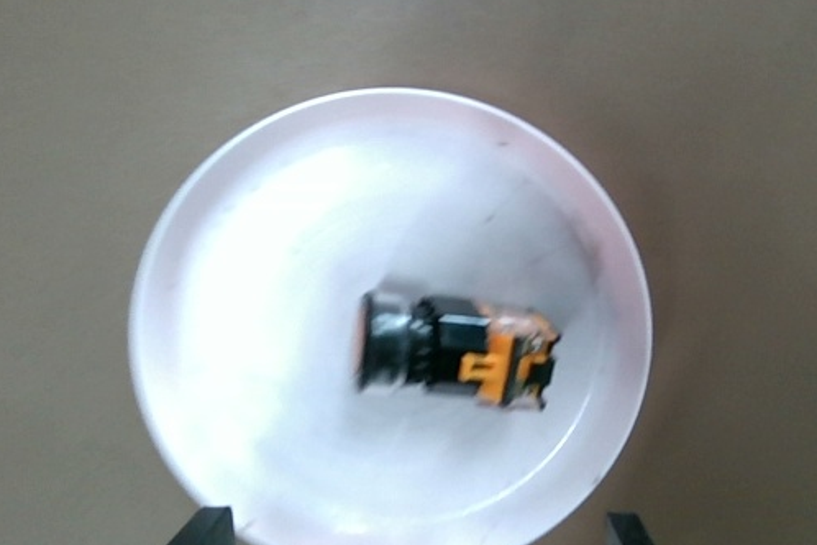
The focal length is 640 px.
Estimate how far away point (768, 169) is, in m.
0.24
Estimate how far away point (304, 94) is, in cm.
22.4
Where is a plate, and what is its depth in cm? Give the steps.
Pixel: (414, 191)
Edges: (130, 334), (650, 334)
Size in pixels = 650 - 130 = 520 px
True size ≈ 18.8 cm
Distance from the camera = focal length * true size / size in pixels = 640 * 18.8 / 520 = 23.1 cm
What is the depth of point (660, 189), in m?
0.24
